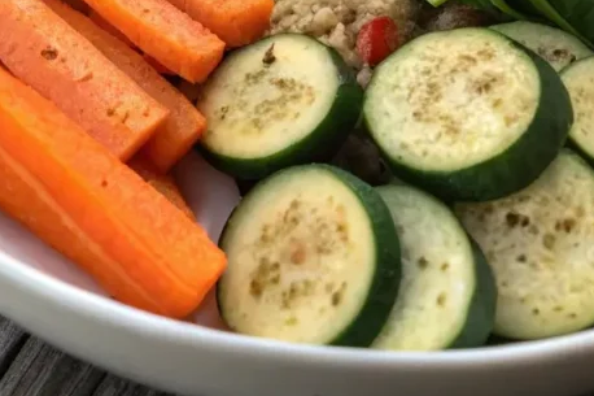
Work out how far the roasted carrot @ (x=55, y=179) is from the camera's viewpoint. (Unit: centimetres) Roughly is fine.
39 cm.

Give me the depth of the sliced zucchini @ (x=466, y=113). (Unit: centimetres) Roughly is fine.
39 cm.

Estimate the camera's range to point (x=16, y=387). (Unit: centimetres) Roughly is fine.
39 cm.

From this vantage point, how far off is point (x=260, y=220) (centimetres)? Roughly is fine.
39 cm.

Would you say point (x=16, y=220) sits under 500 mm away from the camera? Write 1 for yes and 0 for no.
1

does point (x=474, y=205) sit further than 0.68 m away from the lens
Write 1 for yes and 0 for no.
0

